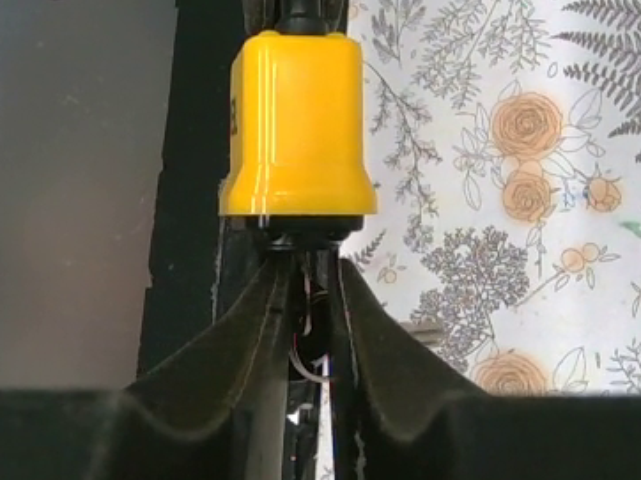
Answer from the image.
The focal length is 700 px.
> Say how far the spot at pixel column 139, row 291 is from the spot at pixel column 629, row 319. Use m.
About 0.306 metres, straight-line.
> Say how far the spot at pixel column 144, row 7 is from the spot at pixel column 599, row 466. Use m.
About 0.536 metres, straight-line.
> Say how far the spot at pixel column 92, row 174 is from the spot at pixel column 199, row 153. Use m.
About 0.092 metres, straight-line.
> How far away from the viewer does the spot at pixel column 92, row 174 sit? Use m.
Depth: 0.509 metres.
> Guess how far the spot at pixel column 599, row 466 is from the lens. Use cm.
Roughly 3.3 centimetres from the viewpoint.
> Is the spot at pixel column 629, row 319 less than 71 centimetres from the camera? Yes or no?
yes
